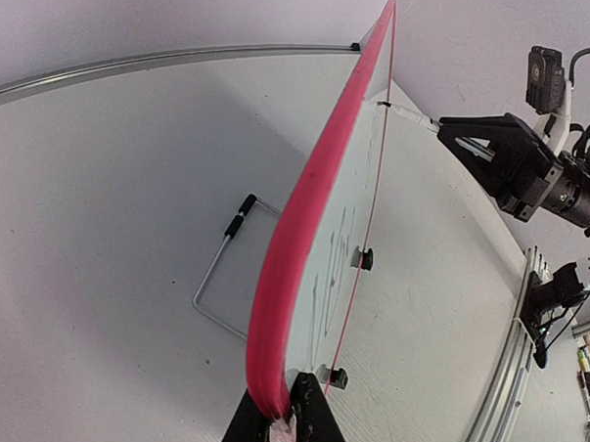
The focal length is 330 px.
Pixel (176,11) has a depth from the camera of 41.9 cm.
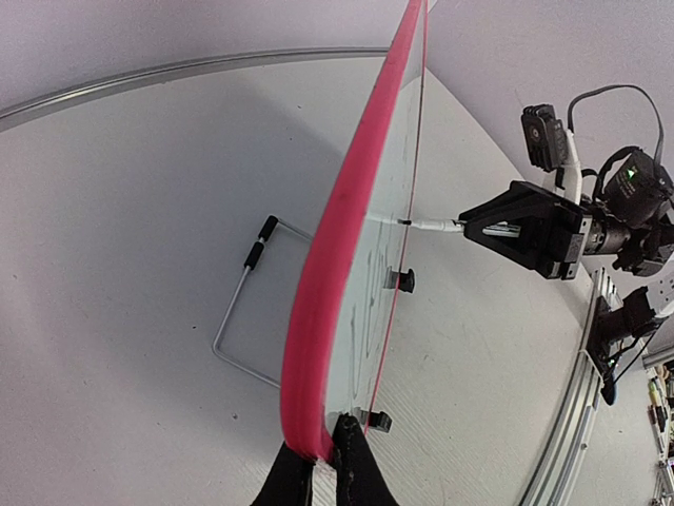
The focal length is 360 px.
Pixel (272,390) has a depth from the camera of 28.7 cm.
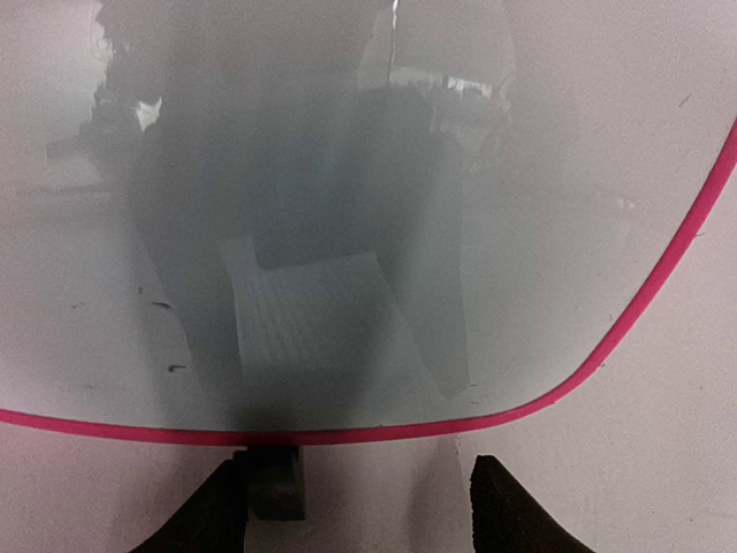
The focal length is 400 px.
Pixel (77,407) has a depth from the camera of 8.8 cm.
